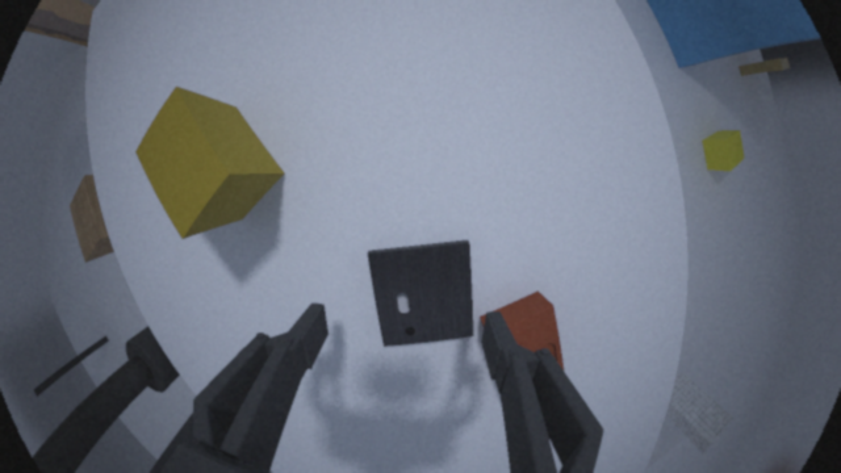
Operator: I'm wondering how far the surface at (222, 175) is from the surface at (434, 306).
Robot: about 0.18 m
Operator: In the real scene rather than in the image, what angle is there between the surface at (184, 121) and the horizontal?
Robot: about 0°
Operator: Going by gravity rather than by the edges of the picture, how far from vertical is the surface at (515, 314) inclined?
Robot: about 1°
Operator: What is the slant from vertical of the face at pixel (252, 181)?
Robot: about 0°
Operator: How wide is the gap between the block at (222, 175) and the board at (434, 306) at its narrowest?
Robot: about 0.09 m
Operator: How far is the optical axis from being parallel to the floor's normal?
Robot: about 12°
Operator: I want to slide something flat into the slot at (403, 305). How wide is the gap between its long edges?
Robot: about 0.01 m
